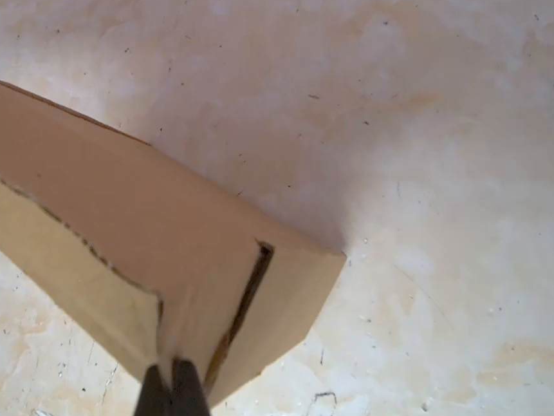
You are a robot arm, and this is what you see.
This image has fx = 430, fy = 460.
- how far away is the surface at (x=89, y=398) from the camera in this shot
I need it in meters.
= 0.302
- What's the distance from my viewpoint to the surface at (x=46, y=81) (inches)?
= 12.8
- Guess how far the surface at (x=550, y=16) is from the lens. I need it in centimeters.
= 26.2
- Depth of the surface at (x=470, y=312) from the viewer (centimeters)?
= 26.3
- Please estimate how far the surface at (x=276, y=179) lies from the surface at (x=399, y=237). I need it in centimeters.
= 7.4
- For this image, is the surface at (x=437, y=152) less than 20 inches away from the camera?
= Yes.
